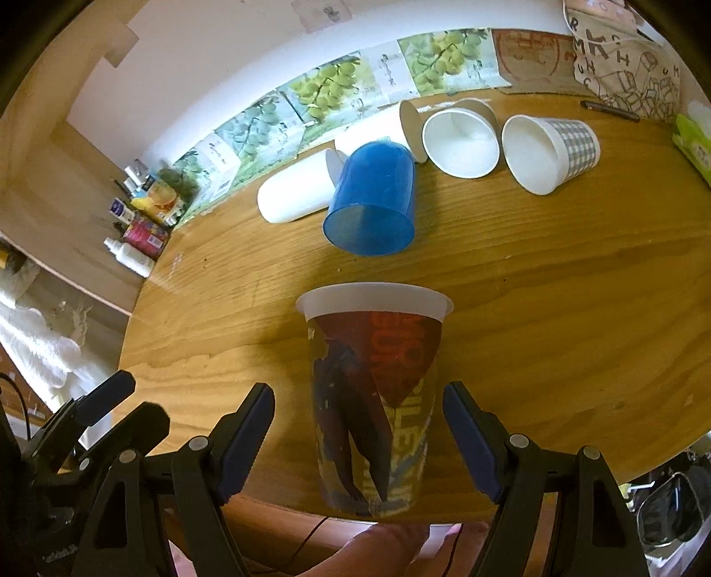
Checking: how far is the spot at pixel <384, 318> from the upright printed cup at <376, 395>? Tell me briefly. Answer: It's about 0.03m.
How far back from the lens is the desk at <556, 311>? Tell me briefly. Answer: 0.15m or so.
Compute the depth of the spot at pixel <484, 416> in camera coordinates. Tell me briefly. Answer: 0.08m, roughly.
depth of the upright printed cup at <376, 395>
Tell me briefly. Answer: Depth: 0.11m.
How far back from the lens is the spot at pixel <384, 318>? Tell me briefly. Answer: That's 0.11m.
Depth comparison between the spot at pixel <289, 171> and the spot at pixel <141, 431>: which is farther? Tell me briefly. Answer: That would be the spot at pixel <289, 171>.
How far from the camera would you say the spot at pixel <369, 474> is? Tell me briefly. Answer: I'd say 0.11m.
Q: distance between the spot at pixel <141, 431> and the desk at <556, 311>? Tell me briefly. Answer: Around 0.25m, point to point.
